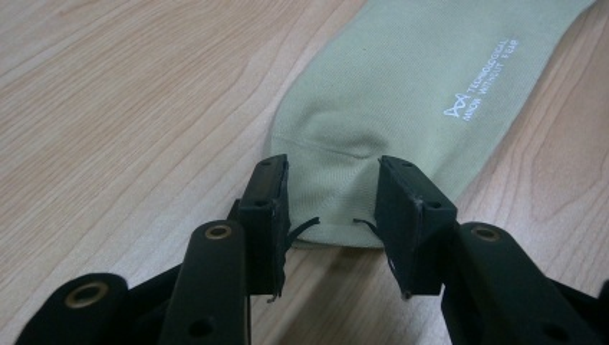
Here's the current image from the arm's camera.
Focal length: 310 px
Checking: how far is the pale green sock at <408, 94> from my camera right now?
roughly 11.4 centimeters
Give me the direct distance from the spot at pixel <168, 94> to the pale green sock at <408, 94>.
roughly 10.0 centimeters
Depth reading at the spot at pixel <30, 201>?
roughly 11.8 centimeters
